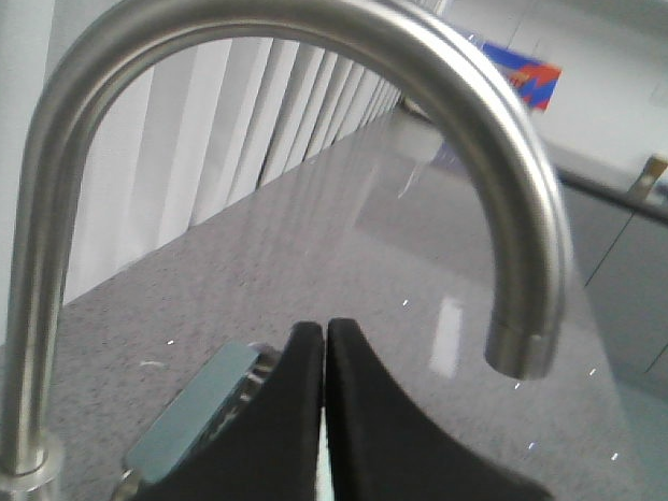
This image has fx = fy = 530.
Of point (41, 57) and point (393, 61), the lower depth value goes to point (393, 61).
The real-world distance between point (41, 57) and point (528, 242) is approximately 33.6 cm.
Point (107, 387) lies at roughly 47.6 cm from the camera.
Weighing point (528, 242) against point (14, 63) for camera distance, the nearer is point (528, 242).
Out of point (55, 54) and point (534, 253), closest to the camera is point (534, 253).
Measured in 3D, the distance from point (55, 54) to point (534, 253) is 35.0 cm.
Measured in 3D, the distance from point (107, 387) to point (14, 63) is 28.1 cm.
